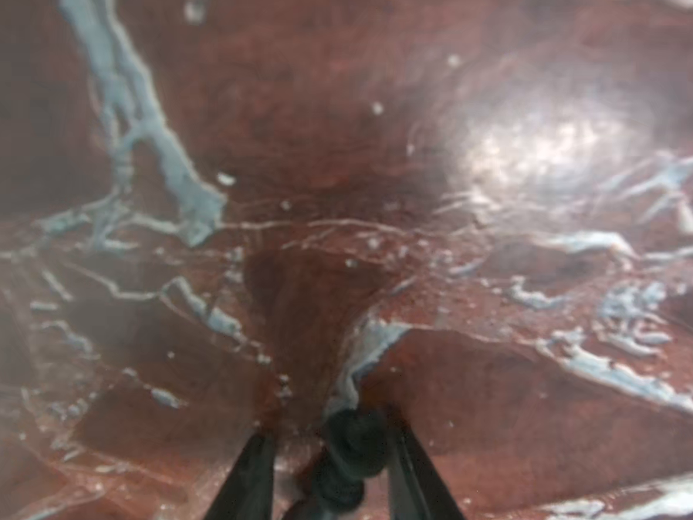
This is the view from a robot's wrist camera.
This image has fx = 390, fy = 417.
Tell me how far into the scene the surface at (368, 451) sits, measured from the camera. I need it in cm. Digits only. 9.4
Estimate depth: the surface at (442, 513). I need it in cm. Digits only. 7.2
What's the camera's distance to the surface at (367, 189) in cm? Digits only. 6.4
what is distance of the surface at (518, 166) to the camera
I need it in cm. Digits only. 6.3
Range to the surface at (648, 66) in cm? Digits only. 5.5
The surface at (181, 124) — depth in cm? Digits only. 5.8
